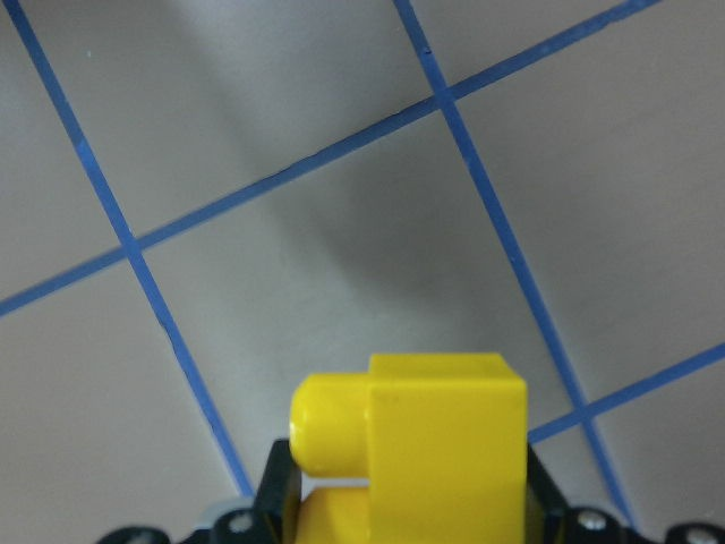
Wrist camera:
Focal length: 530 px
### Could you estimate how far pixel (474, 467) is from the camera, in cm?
12.5cm.

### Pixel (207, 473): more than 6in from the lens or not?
Yes.

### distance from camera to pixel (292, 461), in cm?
13.9cm.

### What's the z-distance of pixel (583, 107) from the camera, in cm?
35.2cm.

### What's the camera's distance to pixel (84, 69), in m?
0.356m.

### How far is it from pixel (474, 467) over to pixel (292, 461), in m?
0.047m.

